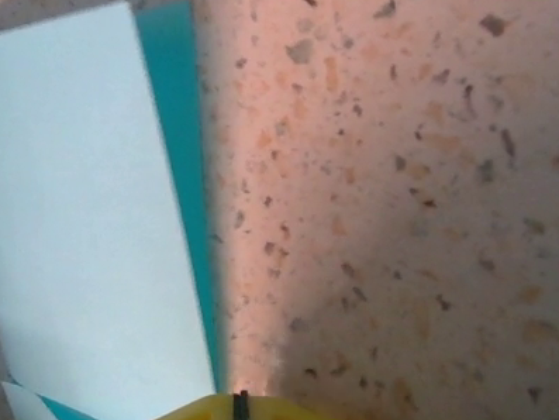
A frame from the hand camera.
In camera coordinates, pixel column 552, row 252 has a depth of 6.5 cm.
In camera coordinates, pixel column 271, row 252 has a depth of 9.3 cm.
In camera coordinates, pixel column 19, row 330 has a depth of 16.0 cm.
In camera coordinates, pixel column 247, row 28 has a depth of 8.8 cm.
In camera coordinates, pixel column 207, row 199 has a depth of 10.1 cm.
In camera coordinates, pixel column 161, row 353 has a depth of 11.6 cm.
